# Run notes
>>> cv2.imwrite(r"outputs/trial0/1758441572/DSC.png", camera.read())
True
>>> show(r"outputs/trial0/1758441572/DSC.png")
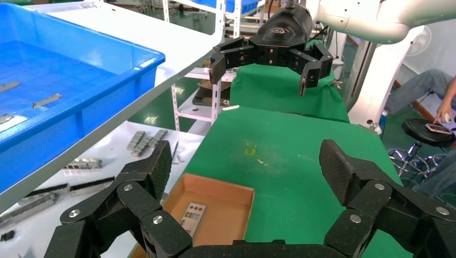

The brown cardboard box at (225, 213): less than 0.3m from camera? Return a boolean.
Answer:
False
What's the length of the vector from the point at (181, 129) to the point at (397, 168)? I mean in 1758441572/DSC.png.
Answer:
Approximately 1.89m.
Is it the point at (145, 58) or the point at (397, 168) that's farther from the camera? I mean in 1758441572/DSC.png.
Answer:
The point at (397, 168).
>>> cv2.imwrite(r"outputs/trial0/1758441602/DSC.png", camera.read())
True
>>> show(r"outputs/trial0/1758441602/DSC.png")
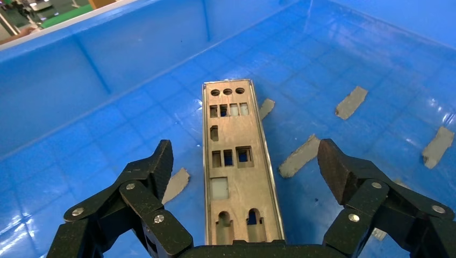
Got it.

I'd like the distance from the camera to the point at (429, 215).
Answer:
Approximately 0.09m.
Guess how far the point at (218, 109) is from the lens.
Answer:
Approximately 0.20m.
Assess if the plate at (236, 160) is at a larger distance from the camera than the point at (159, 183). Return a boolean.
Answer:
True
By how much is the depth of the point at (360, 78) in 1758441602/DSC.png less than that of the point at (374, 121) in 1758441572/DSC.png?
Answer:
1.61m.
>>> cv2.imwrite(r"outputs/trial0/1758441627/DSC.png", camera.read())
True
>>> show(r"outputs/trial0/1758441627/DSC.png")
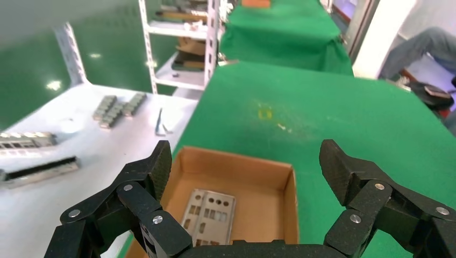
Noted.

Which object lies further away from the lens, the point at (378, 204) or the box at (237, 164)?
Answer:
The box at (237, 164).
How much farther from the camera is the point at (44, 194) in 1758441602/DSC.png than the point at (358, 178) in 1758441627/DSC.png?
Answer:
0.07m.
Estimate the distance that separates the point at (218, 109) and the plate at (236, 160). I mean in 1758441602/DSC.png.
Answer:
Approximately 0.05m.
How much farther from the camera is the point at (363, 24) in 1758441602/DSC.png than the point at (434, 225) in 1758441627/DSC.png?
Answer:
0.20m.
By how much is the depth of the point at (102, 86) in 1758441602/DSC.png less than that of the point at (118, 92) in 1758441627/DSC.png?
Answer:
0.56m.
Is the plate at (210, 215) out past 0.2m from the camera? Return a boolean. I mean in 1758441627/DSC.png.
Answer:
True
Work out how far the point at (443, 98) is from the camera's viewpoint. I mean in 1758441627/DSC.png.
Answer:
Approximately 1.56m.
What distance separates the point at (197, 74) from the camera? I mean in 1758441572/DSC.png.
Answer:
Approximately 1.61m.
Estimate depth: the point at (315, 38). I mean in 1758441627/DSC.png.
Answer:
Approximately 1.17m.
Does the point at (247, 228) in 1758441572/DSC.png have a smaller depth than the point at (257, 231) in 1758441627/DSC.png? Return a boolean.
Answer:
False
